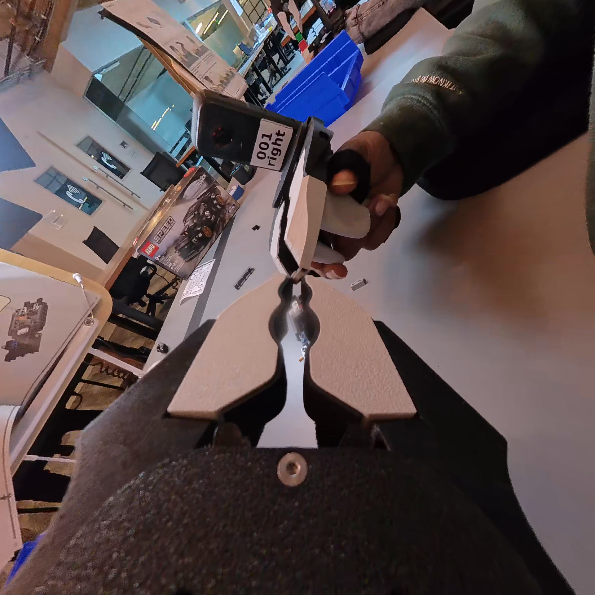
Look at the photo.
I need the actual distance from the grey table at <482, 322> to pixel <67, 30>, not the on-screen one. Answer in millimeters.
6960 mm
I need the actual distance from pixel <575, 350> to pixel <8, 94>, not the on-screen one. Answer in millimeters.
6701 mm
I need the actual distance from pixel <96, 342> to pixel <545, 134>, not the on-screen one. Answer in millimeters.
1938 mm
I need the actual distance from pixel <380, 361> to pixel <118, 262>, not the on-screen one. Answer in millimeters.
2036 mm
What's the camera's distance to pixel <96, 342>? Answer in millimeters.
1485 mm
